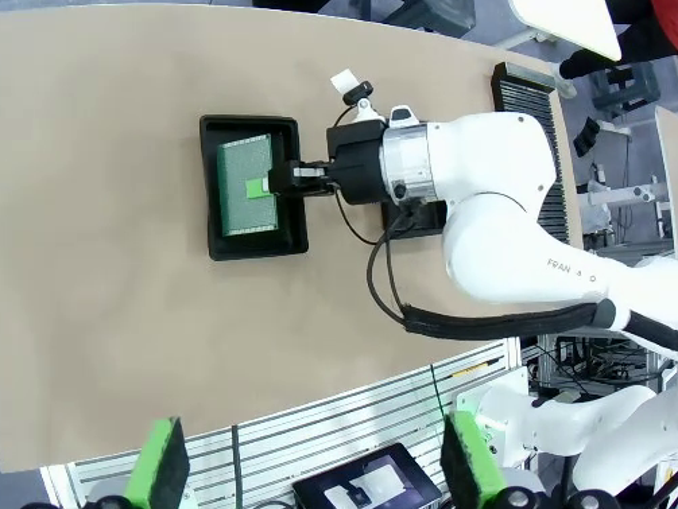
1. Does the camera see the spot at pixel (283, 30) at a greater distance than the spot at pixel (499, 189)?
Yes.
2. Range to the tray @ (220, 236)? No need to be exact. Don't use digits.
Sixty-three centimetres.
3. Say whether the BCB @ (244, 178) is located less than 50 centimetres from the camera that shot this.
No.
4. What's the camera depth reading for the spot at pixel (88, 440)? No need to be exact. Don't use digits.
Fifty-two centimetres.
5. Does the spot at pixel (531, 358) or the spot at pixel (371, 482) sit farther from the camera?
The spot at pixel (531, 358).
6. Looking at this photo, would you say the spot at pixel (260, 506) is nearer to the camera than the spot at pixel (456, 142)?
No.
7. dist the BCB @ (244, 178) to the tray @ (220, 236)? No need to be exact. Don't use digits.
Eight centimetres.
